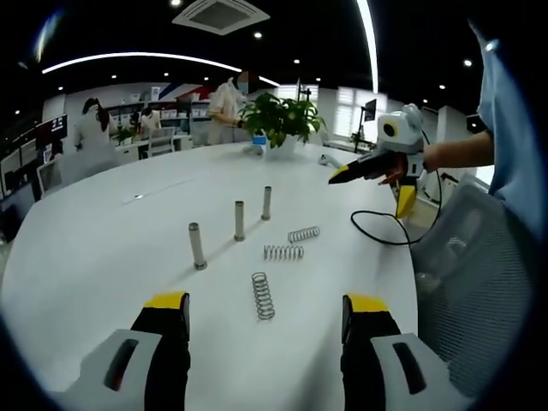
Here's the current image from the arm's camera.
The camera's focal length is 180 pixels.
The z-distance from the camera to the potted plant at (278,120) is 71 centimetres.
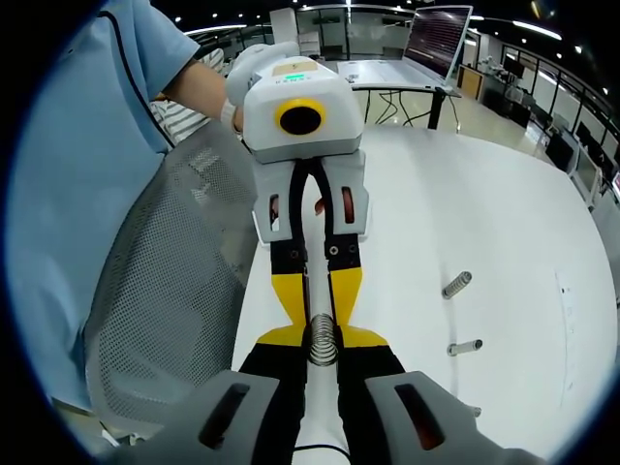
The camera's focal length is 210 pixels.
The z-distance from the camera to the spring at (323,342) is 10 centimetres.
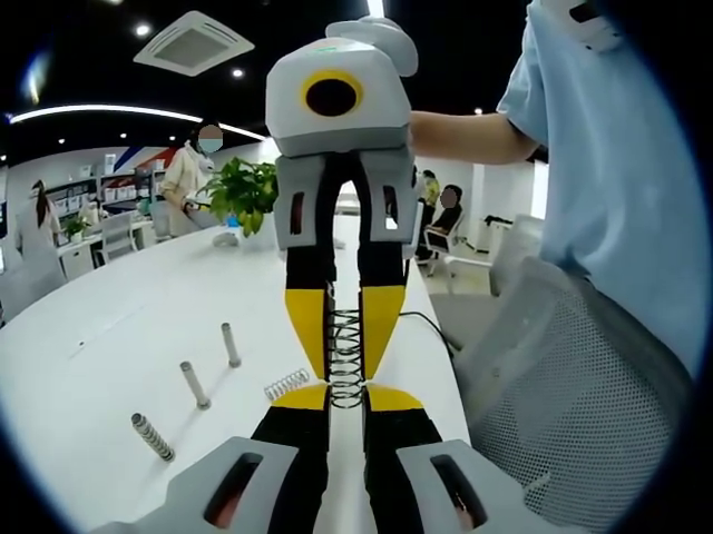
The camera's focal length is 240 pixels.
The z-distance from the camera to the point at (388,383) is 24 centimetres.
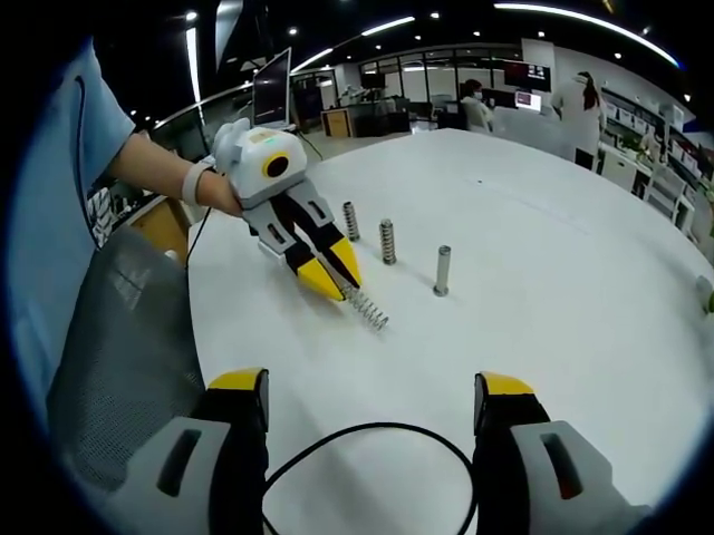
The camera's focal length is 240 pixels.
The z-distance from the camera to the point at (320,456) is 14 centimetres.
